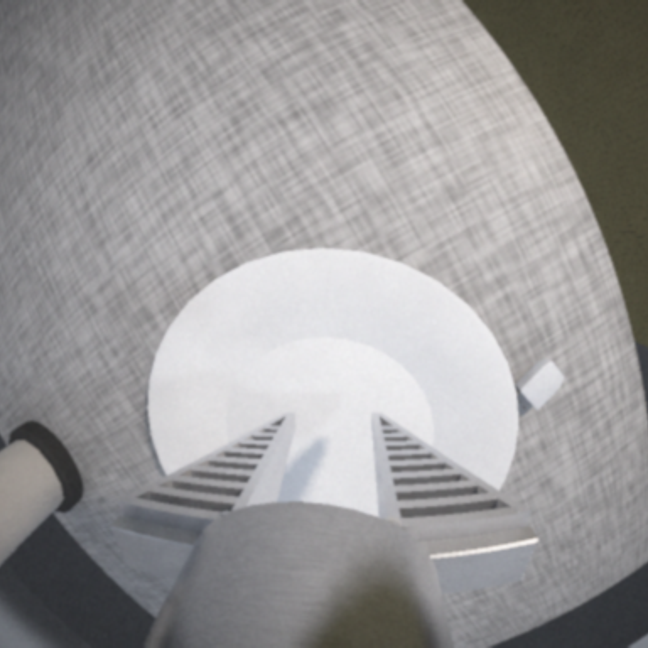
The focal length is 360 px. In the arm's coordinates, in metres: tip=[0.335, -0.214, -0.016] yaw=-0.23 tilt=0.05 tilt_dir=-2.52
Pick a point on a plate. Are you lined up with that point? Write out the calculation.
Plate: at (333, 372)
Spot straight below the gripper: (338, 389)
Gap right in the picture ≈ -0.002 m
Gap up in the picture ≈ 0.010 m
Picture right, in the arm's axes = (cos(yaw), sin(yaw)) = (cos(-0.23), sin(-0.23)) = (0.974, -0.228)
Picture up, in the arm's axes = (-sin(yaw), cos(yaw)) = (0.228, 0.974)
Move = gap right * picture right + gap up * picture up = -0.002 * (0.974, -0.228) + 0.010 * (0.228, 0.974) = (0.000, 0.010) m
Goal = tip + move = (0.335, -0.214) + (0.000, 0.010) = (0.335, -0.204) m
Length of the move = sqrt(0.000^2 + 0.010^2) = 0.010 m
Lined up (within 0.02 m)? 0.010 < 0.02, so yes
